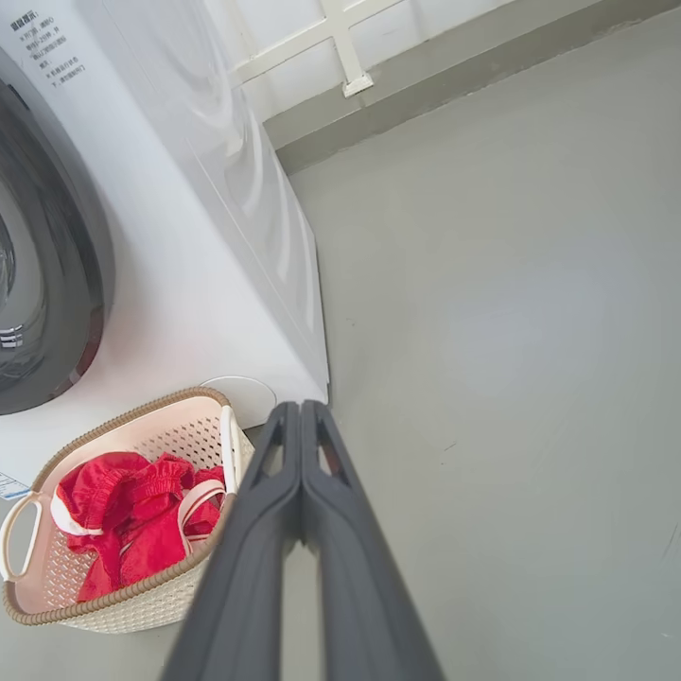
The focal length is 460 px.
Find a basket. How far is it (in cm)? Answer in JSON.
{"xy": [185, 424], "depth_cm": 55.0}
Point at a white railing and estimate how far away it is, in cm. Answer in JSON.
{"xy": [299, 43], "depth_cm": 97.4}
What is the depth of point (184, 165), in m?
0.373
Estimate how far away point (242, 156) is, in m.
0.540
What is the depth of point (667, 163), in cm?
60.4
